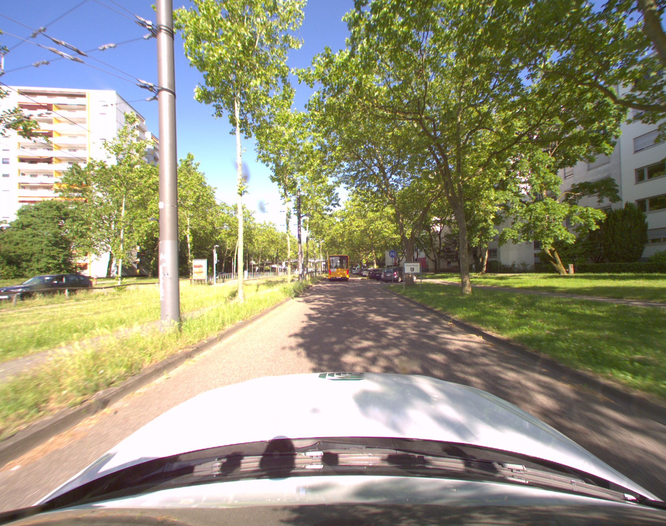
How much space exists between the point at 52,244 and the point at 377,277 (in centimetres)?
4288

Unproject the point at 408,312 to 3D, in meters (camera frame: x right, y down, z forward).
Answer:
(2.52, 1.62, 9.19)

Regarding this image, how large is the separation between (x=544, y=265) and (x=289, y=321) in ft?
102

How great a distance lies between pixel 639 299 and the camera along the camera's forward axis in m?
10.1

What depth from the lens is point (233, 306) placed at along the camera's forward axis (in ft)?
26.9

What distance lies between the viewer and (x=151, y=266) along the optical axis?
57.1 meters

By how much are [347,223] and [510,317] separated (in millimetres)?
35289

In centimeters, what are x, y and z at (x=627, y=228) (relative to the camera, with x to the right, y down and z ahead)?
(2351, -270, 2195)

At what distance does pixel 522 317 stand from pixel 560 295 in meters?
7.67

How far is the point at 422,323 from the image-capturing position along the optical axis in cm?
738

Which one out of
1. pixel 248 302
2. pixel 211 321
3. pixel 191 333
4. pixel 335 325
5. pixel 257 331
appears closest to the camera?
pixel 191 333

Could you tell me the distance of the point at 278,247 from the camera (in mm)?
68590

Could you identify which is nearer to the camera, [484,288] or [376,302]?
[376,302]

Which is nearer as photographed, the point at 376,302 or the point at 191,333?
the point at 191,333

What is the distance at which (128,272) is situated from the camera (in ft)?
211

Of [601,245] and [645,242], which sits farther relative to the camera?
[601,245]

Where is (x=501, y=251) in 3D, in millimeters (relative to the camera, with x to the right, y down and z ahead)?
(22296, -1539, 36546)

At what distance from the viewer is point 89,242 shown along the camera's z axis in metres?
39.3

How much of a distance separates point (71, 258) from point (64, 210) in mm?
6663

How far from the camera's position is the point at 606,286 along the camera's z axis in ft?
42.2

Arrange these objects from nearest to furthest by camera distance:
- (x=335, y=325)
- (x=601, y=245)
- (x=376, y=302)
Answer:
(x=335, y=325) → (x=376, y=302) → (x=601, y=245)

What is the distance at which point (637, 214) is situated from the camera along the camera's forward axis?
2175 cm

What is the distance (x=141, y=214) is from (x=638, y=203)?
6105 centimetres
